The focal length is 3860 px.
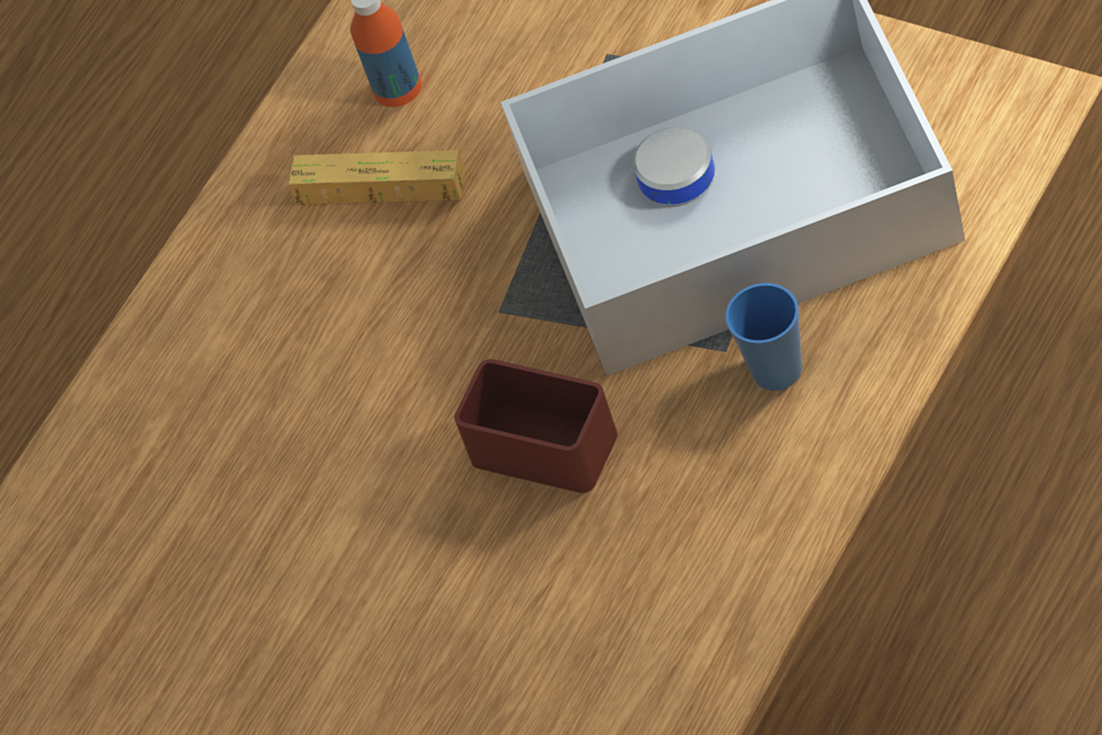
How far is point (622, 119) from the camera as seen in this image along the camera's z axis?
417.4cm

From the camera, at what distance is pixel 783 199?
4104 mm

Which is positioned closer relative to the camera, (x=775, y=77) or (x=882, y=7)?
(x=775, y=77)

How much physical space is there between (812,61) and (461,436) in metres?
0.60

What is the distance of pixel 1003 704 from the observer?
176.80 inches

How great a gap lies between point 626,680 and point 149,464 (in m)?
0.60

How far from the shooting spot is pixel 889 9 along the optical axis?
513.0 cm

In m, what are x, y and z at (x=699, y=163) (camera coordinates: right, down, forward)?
(0.158, -0.217, 4.109)

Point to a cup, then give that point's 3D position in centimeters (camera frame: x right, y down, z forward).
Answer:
(767, 334), at (22.3, -3.4, 397.4)

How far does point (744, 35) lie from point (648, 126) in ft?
0.50

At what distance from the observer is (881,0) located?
514.2cm

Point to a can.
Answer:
[673,165]

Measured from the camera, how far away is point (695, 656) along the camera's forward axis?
380.2 cm

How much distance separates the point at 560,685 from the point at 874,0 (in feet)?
5.28

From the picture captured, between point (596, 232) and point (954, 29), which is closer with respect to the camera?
point (596, 232)

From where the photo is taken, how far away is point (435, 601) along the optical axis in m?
3.90

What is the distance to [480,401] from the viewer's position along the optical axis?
397.5 cm

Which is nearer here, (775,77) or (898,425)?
(898,425)

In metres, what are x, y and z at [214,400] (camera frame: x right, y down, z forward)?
(-0.357, 0.035, 4.104)
